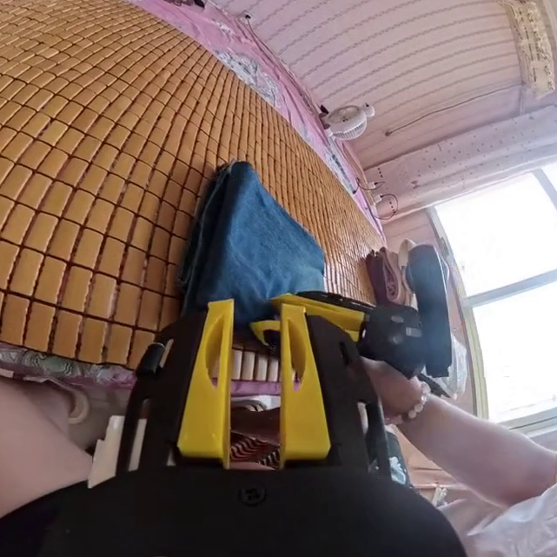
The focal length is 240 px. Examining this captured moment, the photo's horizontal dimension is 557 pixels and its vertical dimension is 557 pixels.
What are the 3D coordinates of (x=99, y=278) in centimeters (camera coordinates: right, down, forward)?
(-17.9, -0.4, 20.5)

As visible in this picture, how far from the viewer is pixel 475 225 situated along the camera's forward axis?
1931 millimetres

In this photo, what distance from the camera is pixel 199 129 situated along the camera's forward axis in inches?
16.59

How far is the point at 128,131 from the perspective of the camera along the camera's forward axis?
27.7 cm

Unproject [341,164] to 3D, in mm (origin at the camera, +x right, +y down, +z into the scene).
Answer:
(387, -690, 1380)

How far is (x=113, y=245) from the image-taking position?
22.7 centimetres

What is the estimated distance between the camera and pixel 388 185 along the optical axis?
7.591 feet

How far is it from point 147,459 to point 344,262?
0.800 metres

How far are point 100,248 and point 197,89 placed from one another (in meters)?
0.474

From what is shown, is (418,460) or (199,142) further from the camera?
(418,460)

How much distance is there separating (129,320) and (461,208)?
2.843 metres

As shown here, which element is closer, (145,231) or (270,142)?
(145,231)

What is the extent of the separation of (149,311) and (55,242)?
12.5 centimetres

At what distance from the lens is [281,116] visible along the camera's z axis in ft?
2.757

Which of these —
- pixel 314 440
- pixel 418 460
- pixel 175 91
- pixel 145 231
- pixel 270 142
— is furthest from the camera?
pixel 418 460

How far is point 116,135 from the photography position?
26.0 cm

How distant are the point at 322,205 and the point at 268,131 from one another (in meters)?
0.302

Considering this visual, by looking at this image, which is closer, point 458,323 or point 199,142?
point 199,142

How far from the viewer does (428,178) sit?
2069 millimetres

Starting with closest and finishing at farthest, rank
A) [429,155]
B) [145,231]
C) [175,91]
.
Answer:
1. [145,231]
2. [175,91]
3. [429,155]

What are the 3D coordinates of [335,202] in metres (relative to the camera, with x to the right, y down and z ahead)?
(0.237, -0.315, 0.972)

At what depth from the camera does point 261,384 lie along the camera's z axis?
0.340 meters

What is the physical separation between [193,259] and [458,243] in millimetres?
2536
